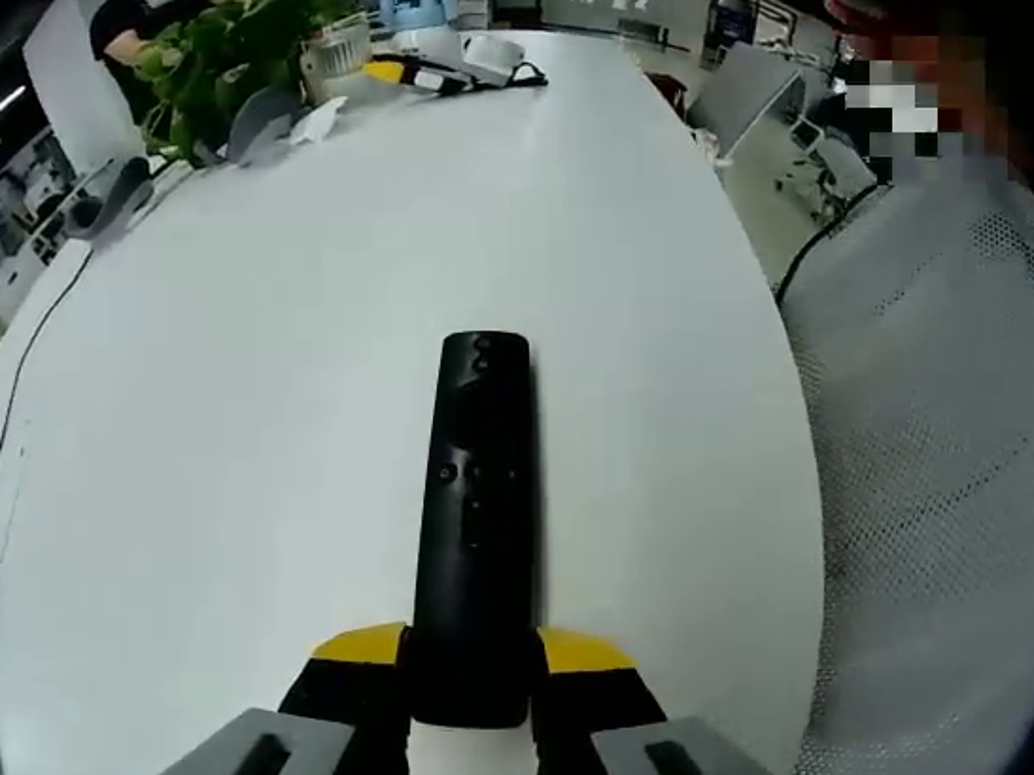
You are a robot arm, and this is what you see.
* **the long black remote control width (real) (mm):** 36
